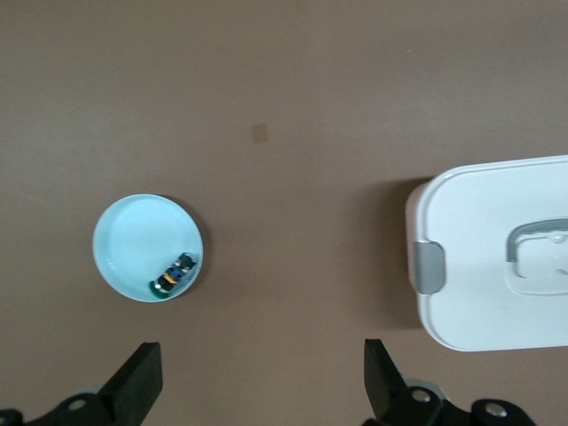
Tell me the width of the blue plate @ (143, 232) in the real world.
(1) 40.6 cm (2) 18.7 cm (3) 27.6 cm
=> 2
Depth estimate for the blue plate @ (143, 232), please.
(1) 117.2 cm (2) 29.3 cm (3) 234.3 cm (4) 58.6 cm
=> 4
